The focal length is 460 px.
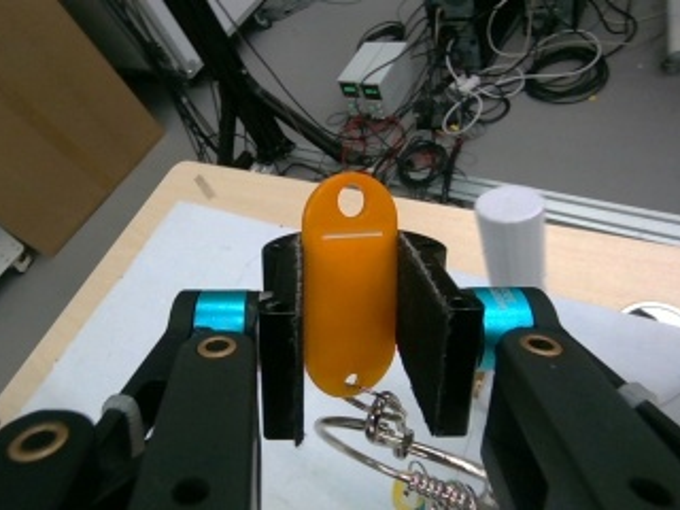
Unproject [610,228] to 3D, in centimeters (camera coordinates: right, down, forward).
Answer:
(62.4, -6.2, 112.0)

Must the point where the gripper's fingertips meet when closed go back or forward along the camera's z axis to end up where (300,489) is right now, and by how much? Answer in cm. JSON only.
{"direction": "forward", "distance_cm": 25.7}

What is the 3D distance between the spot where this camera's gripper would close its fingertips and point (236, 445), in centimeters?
6.6

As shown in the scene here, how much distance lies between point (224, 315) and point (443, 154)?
4.503ft

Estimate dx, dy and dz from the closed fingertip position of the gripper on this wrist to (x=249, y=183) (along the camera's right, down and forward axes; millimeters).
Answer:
(-124, -104, 514)

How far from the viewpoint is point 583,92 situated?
1.348m

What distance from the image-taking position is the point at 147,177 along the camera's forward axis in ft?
6.140

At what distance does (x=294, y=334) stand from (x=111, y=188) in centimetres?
208.9

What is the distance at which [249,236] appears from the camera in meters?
0.547

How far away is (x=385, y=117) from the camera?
1545 millimetres

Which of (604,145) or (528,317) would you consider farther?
(604,145)

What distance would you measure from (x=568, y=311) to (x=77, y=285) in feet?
5.572

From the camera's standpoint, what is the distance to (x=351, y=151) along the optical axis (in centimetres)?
151.8

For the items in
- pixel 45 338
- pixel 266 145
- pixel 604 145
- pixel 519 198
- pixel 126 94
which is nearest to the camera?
pixel 519 198

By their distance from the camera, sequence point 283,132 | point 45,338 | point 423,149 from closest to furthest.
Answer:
1. point 45,338
2. point 423,149
3. point 283,132

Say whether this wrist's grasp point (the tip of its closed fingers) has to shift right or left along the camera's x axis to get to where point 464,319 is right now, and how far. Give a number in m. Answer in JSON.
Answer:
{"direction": "right", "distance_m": 0.021}

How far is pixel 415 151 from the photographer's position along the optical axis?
1421 millimetres

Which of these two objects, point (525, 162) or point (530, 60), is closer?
point (525, 162)

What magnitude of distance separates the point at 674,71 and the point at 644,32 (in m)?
0.190

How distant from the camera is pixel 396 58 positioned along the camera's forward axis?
1483mm

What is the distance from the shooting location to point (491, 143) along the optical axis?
4.515 feet

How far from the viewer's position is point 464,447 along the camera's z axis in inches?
13.79

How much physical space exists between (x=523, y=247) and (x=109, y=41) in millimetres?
2260

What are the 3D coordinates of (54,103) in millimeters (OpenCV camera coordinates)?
(-1064, -567, 1626)

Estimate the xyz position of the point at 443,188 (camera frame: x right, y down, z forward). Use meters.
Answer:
(0.287, -0.189, 1.331)

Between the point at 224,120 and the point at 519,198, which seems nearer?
the point at 519,198

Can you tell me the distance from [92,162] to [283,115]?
0.908 m
